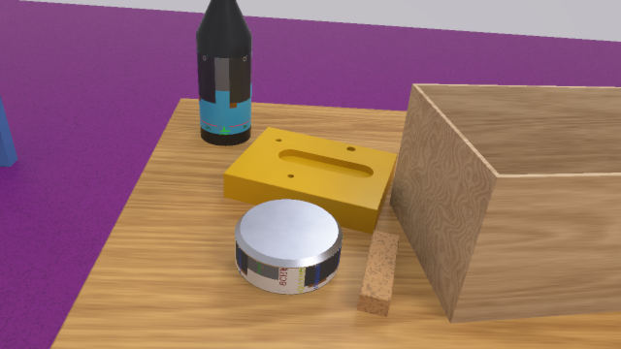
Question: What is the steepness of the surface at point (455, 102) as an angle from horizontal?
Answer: 90°

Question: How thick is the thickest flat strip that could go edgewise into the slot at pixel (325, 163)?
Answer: 2.7cm

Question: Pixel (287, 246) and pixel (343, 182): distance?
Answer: 11.8cm

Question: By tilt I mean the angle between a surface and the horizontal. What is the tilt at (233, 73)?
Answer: 90°

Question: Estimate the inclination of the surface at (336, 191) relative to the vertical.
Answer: 90°

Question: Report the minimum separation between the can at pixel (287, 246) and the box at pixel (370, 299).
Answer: 2.1cm

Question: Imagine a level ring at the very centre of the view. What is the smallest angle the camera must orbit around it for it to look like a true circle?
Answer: 59°

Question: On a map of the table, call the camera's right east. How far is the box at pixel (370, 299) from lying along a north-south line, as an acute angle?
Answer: 11°

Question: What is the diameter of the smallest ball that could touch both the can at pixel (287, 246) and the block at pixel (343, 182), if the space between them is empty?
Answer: 2.0cm

